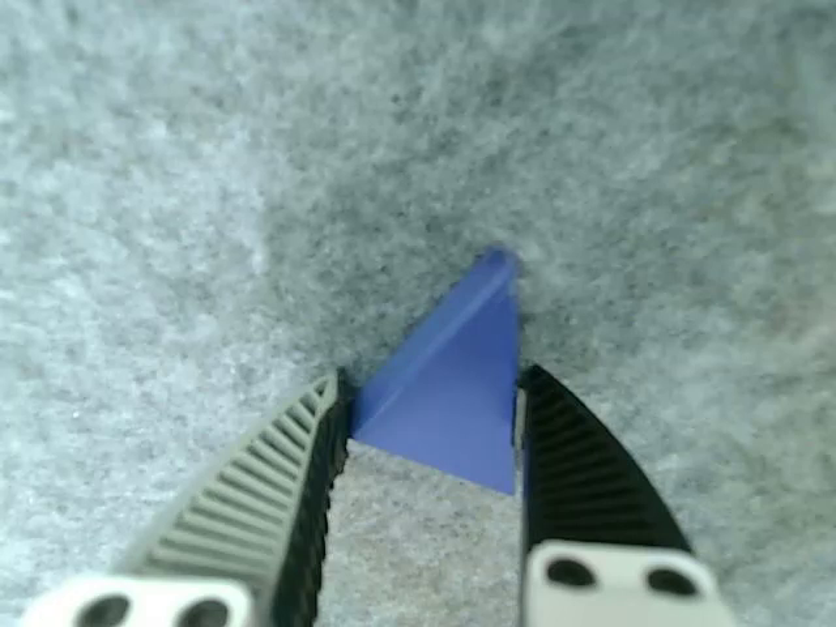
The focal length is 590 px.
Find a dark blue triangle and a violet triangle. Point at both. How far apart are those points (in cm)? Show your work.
Dark blue triangle: at (452, 392), depth ≈ 11.2 cm
Violet triangle: at (457, 358), depth ≈ 10.7 cm
Gap in the image plane ≈ 0.7 cm
Depth gap = 11.2 - 10.7 = 0.5 cm
Total distance = sqrt(gap in the image plane^2 + depth gap^2) = sqrt(0.7^2 + 0.5^2) = 0.9 cm
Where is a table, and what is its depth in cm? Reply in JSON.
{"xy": [197, 157], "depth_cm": 8.7}
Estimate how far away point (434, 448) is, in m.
0.121
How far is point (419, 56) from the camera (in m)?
0.081
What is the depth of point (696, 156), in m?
0.094
